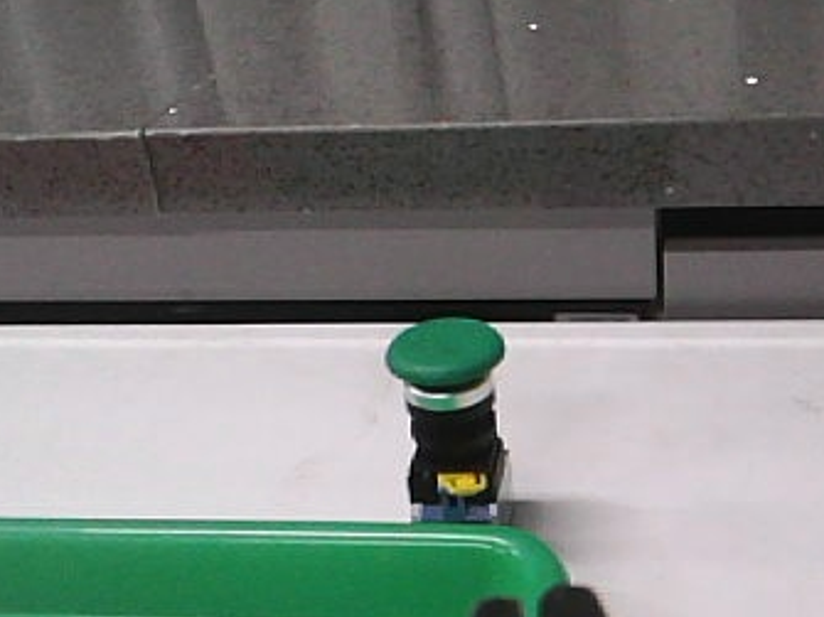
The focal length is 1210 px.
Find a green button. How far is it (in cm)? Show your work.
Location: (446, 352)
Opposite edges: (387, 353), (503, 353)
Span in the image = 503 - 387 = 116 px
True span ≈ 3.7 cm
Depth = focal length × true span / span in the image = 1210 × 3.7 / 116 = 38.6 cm
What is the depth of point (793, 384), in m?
0.50
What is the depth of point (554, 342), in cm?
54.8
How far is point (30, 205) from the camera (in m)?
0.56
